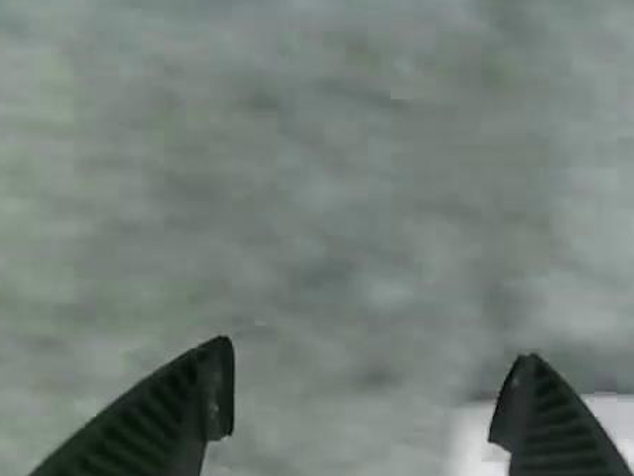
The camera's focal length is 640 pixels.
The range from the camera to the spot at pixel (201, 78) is 0.12 m.
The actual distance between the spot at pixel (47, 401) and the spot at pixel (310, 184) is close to 0.07 m.
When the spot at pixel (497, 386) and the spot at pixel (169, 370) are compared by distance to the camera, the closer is the spot at pixel (169, 370).
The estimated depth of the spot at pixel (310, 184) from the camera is 0.13 m.
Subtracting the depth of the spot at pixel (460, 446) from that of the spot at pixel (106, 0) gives -0.03 m.
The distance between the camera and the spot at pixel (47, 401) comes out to 0.13 m.
